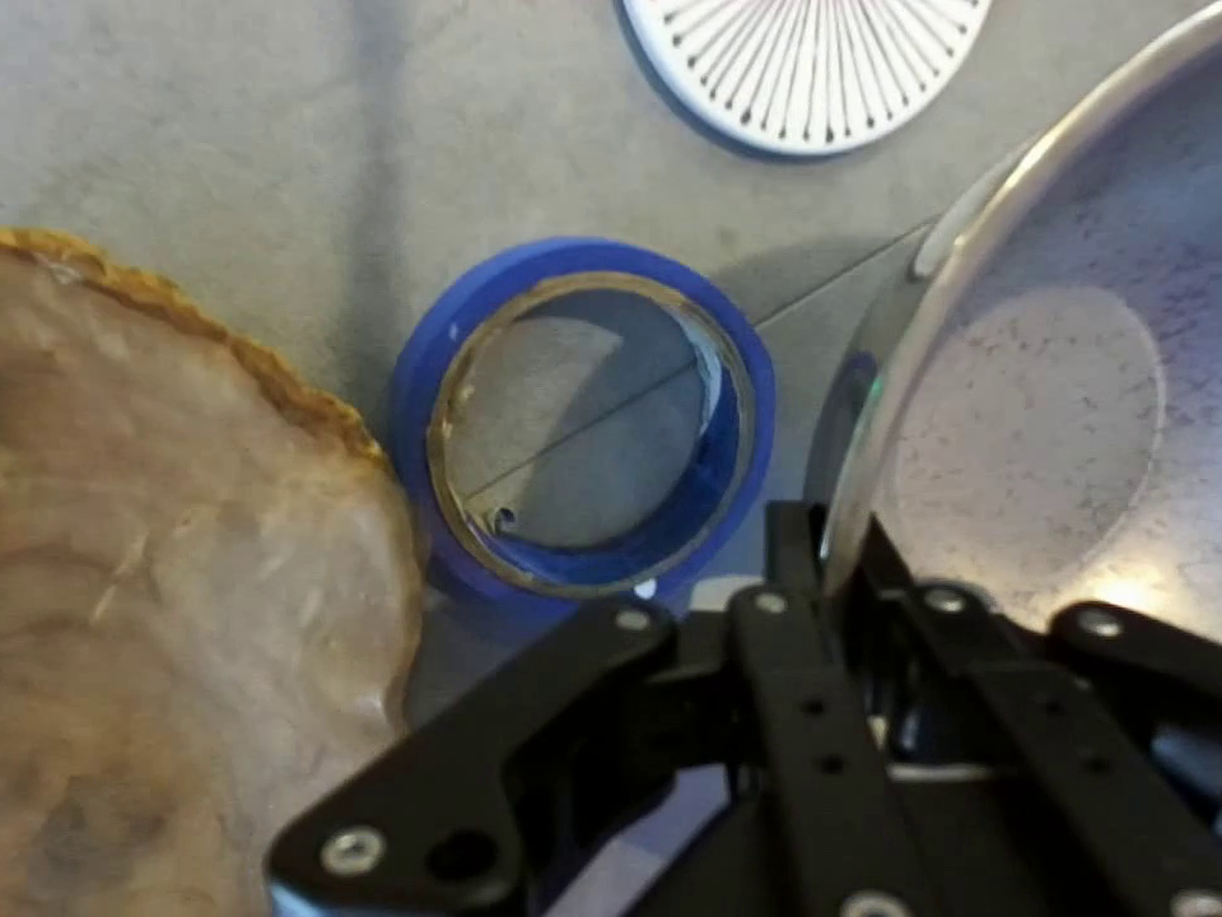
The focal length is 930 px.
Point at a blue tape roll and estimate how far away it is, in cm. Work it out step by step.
Position in the image: (686, 530)
Edges: (391, 425), (772, 425)
Apparent size = 772 - 391 = 381 px
Real size ≈ 9.7 cm
Depth = focal length * real size / apparent size = 930 * 9.7 / 381 = 23.7 cm
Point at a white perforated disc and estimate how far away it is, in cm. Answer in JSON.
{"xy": [806, 74], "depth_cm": 23.4}
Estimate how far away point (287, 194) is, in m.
0.211
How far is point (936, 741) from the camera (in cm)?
11.3
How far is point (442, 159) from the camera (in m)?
0.220
